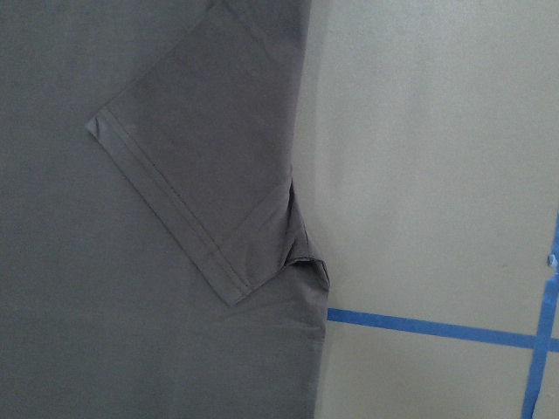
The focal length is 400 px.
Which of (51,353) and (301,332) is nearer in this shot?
(301,332)

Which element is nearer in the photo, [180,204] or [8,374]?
[180,204]

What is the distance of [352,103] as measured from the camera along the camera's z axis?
28.6cm

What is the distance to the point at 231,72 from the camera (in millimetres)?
292

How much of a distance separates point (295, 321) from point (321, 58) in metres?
0.192

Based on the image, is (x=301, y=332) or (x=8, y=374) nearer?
(x=301, y=332)

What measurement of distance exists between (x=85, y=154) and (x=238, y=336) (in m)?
0.181

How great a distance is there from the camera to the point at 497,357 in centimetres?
29.0

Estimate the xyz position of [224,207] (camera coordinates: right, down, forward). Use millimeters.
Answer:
(-41, -1, 299)

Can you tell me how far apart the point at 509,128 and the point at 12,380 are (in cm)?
42.7

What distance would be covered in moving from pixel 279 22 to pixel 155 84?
10.1 cm

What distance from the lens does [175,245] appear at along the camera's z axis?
30.6 cm

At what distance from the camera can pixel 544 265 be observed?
0.924ft

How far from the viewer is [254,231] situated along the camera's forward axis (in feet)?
0.973

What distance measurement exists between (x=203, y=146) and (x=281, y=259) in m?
0.101

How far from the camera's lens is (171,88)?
296 millimetres

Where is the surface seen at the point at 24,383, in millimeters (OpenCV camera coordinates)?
(-208, 143, 327)

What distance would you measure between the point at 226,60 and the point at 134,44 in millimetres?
70

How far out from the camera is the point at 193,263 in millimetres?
305

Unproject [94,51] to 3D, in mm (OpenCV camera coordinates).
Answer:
(-139, -117, 301)

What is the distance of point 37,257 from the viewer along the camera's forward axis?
31.8 cm
